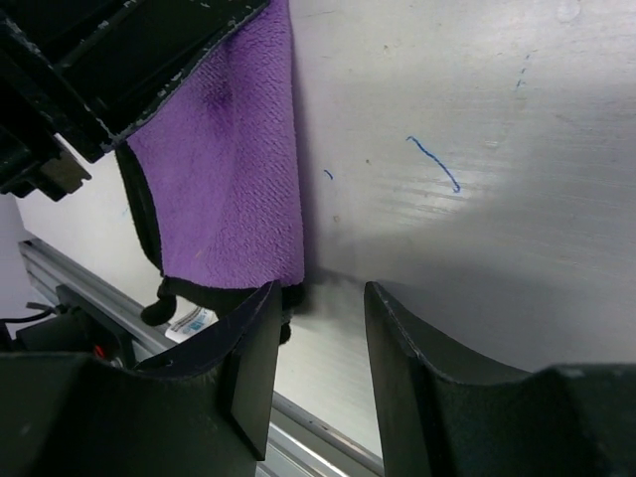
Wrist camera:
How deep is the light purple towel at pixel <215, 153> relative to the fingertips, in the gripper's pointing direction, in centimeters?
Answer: about 6.3 cm
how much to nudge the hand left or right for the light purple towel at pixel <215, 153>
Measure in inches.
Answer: 1.9 in left
